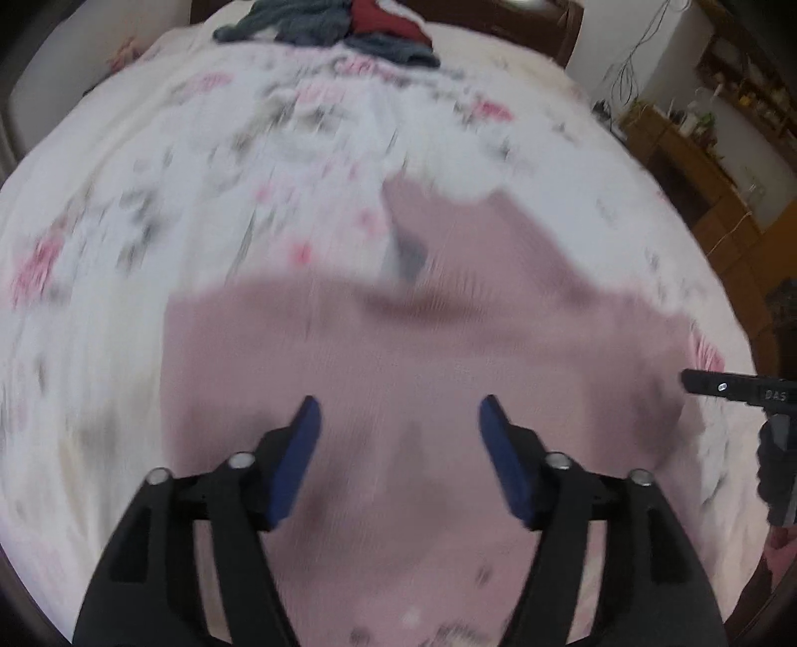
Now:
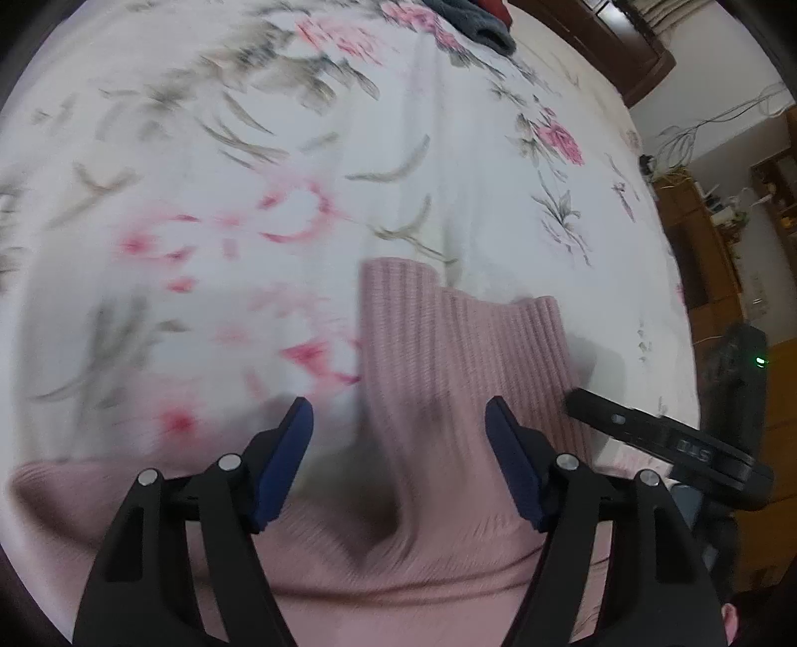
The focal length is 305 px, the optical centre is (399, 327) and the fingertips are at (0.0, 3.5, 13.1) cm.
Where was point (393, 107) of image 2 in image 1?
[369, 126]
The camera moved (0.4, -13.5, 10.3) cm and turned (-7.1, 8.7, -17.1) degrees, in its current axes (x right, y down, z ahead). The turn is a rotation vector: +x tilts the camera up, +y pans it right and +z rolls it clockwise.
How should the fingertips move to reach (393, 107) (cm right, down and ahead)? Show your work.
Match in image 1: (369, 126)
Lens distortion: too large to triangulate
Depth ≈ 18.7 cm
Right of the camera ≈ -0.5 cm
Down from the camera ≈ -16.7 cm
Offset = (right, down, depth) - fingertips = (-0.5, -16.7, 18.7) - (0.0, 3.5, 13.1) = (-0.5, -20.2, 5.6) cm
Between the fingers? no
